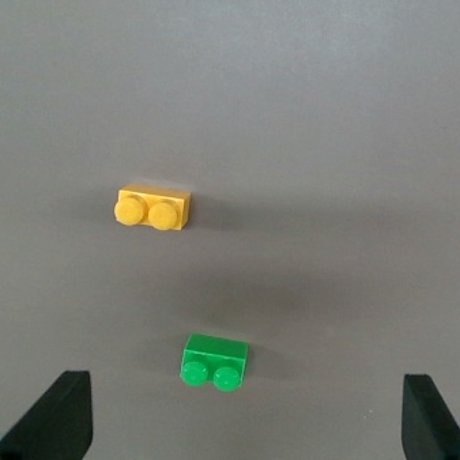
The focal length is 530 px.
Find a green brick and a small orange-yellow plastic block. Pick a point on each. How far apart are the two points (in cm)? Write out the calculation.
Green brick: pixel (214, 359), depth ~ 52.6 cm
Small orange-yellow plastic block: pixel (157, 207), depth ~ 48.8 cm
Difference across the image ~ 16.1 cm
Depth difference = 52.6 - 48.8 = 3.8 cm
Total distance = sqrt(difference across the image**2 + depth difference**2) = sqrt(16.1**2 + 3.8**2) = 16.5 cm
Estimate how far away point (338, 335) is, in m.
0.561
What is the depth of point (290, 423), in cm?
57.9
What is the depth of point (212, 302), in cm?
55.5
